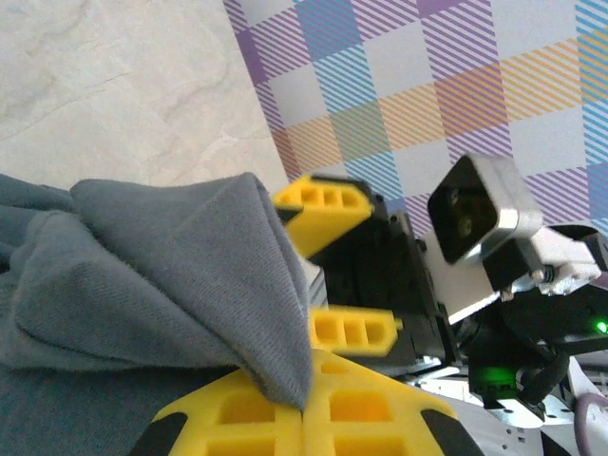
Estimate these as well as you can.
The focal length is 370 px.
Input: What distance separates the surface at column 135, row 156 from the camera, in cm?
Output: Maybe 37.9 centimetres.
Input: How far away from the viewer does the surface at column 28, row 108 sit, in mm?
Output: Its depth is about 296 millimetres.
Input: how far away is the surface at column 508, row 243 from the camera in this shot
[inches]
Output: That's 6.2 inches.
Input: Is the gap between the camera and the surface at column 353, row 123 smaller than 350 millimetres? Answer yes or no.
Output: No.
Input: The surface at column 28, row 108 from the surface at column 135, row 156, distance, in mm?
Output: approx 99 millimetres
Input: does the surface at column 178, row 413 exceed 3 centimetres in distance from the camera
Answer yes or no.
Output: Yes.
